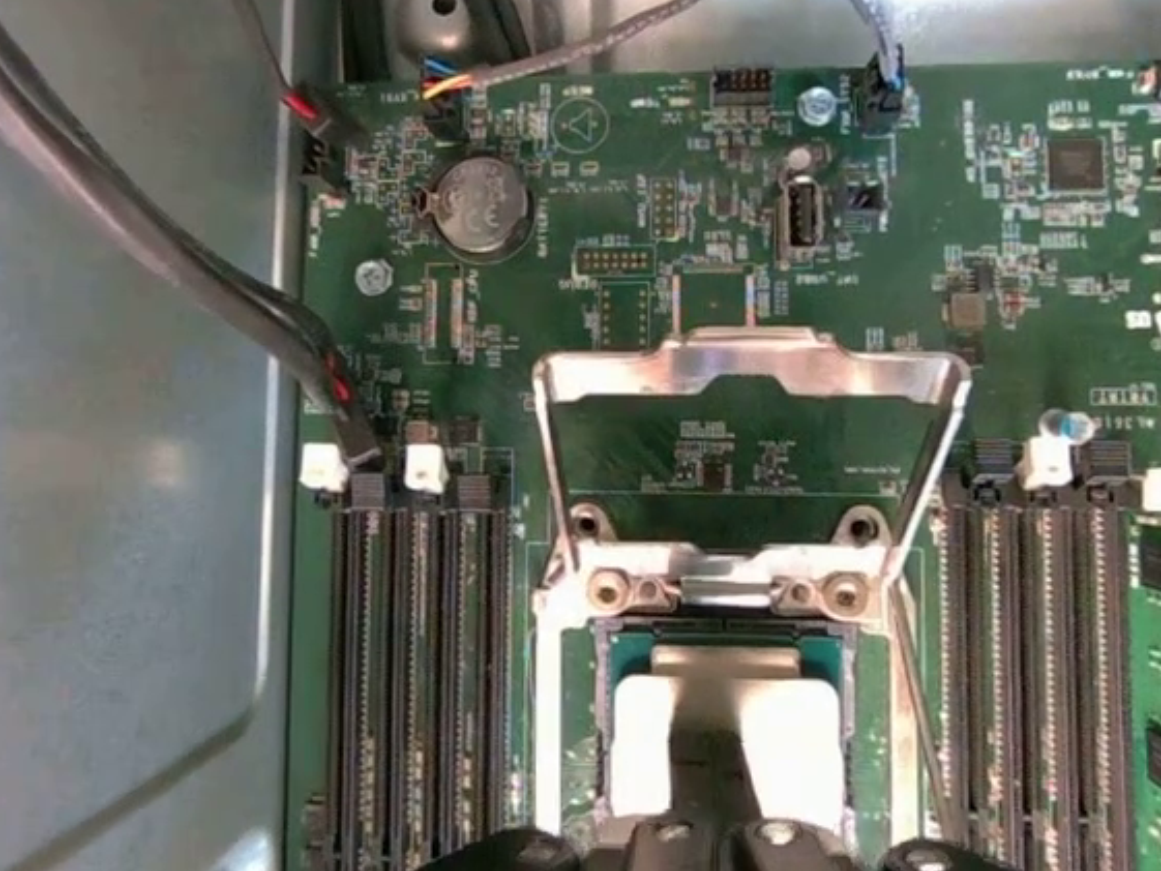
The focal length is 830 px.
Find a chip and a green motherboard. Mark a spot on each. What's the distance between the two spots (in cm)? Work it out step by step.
Chip: pixel (1073, 156), depth ≈ 16.7 cm
Green motherboard: pixel (1008, 232), depth ≈ 16.7 cm
Gap in the image plane ≈ 2.1 cm
Depth gap = 16.7 - 16.7 = 0.0 cm
Distance = √(gap in the image plane² + depth gap²) = √(2.1² + 0.0²) = 2.1 cm
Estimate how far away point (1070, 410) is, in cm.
16.3
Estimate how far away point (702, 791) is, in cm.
12.9
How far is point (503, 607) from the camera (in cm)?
16.8
